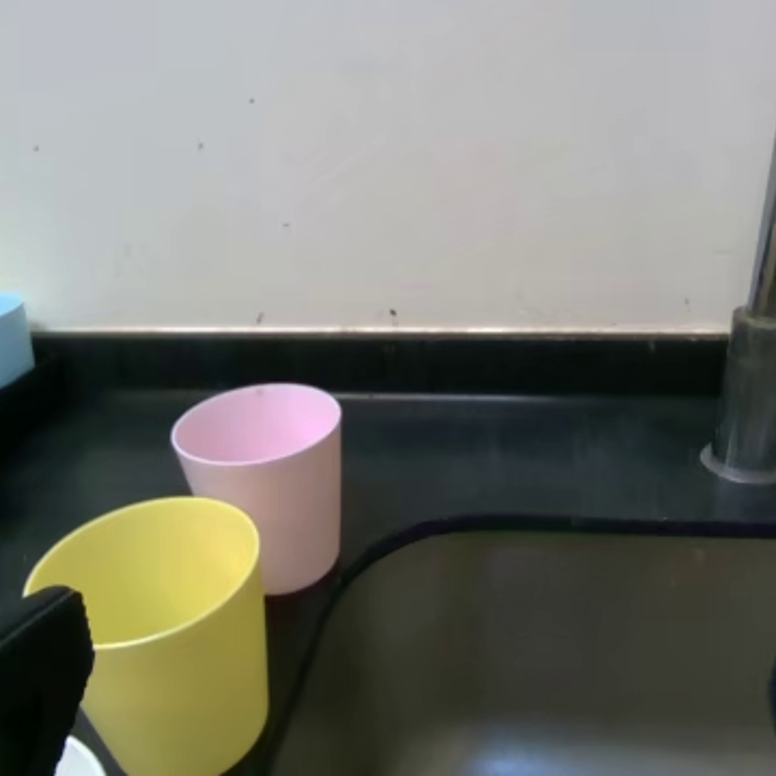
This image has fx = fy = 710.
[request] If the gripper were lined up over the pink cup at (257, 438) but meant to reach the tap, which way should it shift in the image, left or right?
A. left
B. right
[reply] B
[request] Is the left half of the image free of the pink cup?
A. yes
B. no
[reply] B
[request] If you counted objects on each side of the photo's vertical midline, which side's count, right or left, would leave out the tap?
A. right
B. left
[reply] B
